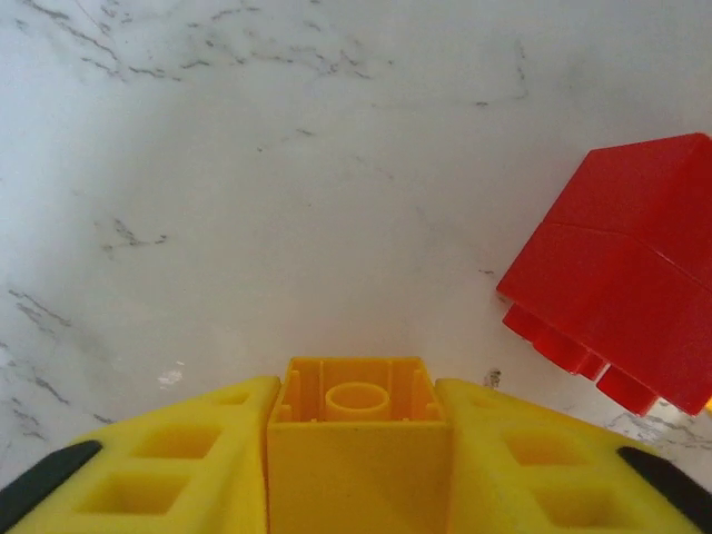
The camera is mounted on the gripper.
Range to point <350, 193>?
It's roughly 9.8cm from the lens.
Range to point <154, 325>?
It's roughly 10.1cm from the lens.
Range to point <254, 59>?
It's roughly 9.3cm from the lens.
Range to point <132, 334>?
It's roughly 10.1cm from the lens.
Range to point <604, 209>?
It's roughly 8.0cm from the lens.
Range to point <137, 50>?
It's roughly 9.2cm from the lens.
